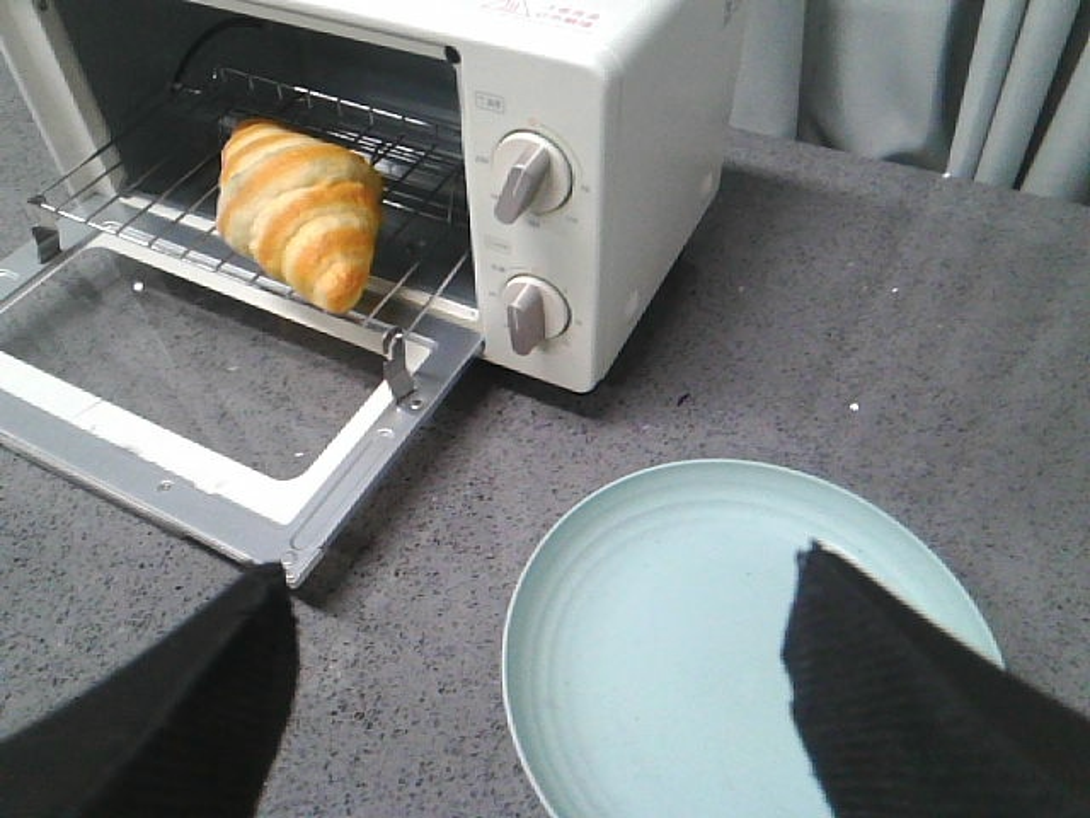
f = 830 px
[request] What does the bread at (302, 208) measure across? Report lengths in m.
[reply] ~0.082 m
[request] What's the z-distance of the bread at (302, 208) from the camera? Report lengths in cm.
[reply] ~39.6 cm
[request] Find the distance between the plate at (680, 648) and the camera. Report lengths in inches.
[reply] ~14.1 in
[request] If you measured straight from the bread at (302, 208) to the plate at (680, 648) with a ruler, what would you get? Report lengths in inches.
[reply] ~10.4 in
